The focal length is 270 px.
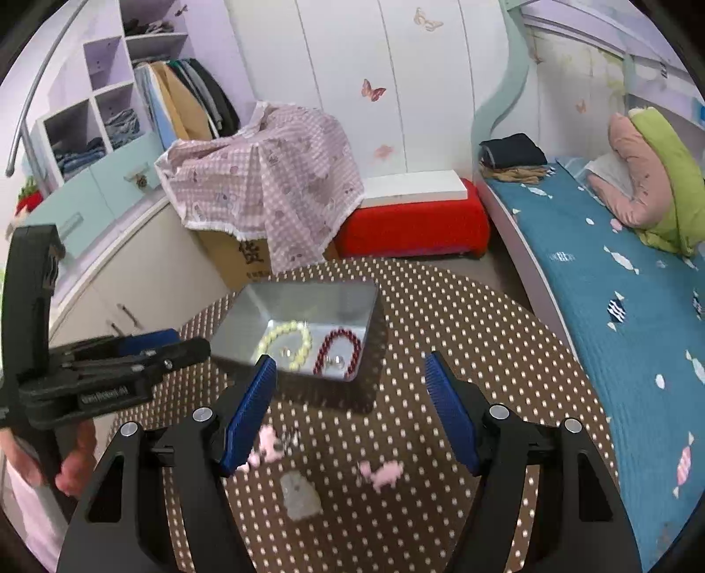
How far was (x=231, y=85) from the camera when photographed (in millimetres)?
1041

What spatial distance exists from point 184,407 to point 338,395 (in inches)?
7.77

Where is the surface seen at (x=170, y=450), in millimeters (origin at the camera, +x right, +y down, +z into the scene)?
(-52, 46, 58)

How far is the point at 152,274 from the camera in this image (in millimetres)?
780

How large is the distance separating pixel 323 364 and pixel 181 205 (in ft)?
3.039

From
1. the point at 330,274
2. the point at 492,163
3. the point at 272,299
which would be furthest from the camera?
the point at 492,163

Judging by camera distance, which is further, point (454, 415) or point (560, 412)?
point (560, 412)

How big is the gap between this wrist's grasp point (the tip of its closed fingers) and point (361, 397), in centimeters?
7.5

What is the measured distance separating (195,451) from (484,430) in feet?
0.272

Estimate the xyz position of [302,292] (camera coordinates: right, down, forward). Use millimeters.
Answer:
(-43, -1, 263)

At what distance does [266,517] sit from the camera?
6.26 inches

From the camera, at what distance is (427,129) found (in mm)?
1217

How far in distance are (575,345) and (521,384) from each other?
0.488m

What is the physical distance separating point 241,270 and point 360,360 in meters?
1.032

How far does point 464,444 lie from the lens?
0.069 m

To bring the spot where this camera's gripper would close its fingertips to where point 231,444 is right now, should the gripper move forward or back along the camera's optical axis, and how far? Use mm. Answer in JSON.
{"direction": "back", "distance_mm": 64}

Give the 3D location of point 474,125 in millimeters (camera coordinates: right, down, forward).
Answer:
(666, -878, 1123)

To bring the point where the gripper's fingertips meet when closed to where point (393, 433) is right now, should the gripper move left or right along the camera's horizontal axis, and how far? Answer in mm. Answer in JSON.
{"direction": "right", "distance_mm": 36}

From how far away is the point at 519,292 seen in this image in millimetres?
1126

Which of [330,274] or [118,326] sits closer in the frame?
[330,274]

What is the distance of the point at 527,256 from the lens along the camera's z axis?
76.5cm

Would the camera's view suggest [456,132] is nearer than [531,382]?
No

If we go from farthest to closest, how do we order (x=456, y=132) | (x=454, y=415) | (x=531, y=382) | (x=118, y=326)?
(x=456, y=132)
(x=118, y=326)
(x=531, y=382)
(x=454, y=415)

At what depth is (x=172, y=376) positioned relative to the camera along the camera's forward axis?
289 millimetres

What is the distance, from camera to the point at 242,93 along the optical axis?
1.086 metres

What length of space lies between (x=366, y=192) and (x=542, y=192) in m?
0.857

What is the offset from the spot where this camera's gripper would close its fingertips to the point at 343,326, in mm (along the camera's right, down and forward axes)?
(-5, -1, 159)
